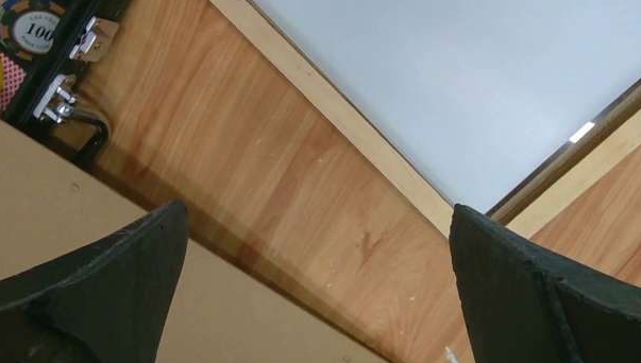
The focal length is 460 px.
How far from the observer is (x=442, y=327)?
0.301 metres

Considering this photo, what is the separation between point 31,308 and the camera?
0.229 feet

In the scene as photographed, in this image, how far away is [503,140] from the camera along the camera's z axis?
0.870 ft

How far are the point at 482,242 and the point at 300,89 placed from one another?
6.48 inches

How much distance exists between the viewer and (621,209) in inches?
10.71

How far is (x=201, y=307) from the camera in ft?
0.951

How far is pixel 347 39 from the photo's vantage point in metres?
0.264

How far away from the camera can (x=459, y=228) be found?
0.139 metres

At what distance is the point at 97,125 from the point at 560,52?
28.1 centimetres

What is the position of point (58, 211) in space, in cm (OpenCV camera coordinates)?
(-15.6, 1.8, 27.3)

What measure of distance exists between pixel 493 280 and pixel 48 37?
0.916ft

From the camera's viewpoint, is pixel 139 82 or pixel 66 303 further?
pixel 139 82

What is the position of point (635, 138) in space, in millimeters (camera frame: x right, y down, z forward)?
(170, -23, 244)

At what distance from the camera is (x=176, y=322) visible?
0.961ft

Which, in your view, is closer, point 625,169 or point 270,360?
point 625,169

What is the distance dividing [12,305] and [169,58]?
0.242 meters

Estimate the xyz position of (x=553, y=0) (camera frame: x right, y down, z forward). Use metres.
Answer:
(0.129, -0.101, 0.248)

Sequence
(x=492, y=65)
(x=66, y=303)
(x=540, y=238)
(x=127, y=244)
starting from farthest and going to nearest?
(x=540, y=238), (x=492, y=65), (x=127, y=244), (x=66, y=303)

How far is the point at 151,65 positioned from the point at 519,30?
22.2 cm

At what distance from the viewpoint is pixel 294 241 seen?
301mm

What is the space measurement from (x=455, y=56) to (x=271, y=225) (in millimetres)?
153

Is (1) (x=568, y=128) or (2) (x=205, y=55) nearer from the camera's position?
(1) (x=568, y=128)

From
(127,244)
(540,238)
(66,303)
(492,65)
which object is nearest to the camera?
(66,303)
